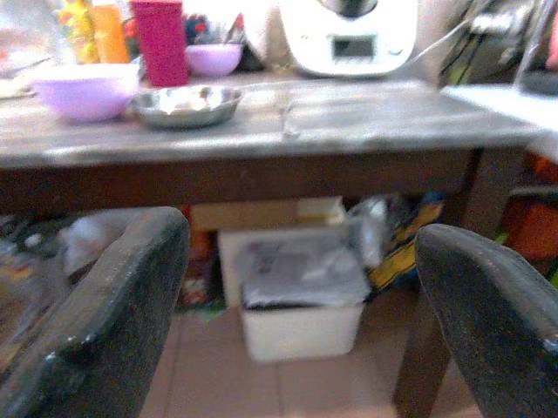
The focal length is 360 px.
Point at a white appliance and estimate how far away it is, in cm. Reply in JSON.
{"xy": [330, 43], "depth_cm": 75.8}
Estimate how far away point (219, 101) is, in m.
0.53
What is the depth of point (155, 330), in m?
0.08
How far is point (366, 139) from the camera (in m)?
0.42
